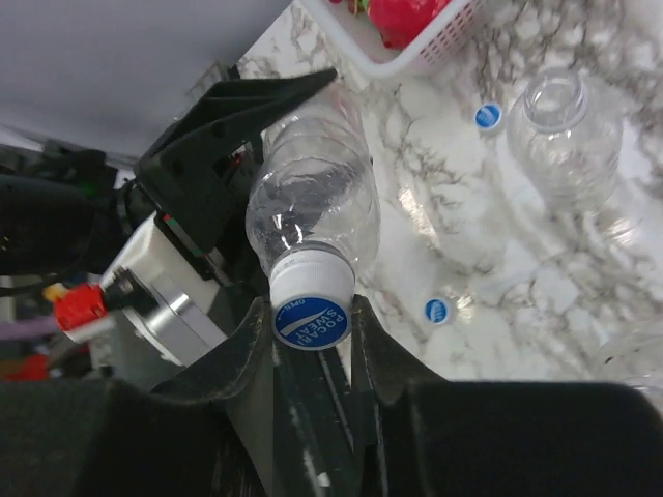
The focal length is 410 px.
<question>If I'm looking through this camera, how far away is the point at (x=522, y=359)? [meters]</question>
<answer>Estimated at 0.39 m.</answer>
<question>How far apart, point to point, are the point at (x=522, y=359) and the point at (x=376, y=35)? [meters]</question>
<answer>0.39 m</answer>
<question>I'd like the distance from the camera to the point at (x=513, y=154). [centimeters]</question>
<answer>Somewhere near 41 cm.</answer>
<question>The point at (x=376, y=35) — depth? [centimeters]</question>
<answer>Roughly 47 cm.</answer>
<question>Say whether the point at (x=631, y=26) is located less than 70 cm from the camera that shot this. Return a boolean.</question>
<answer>True</answer>
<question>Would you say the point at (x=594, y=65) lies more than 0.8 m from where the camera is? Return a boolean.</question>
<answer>False</answer>
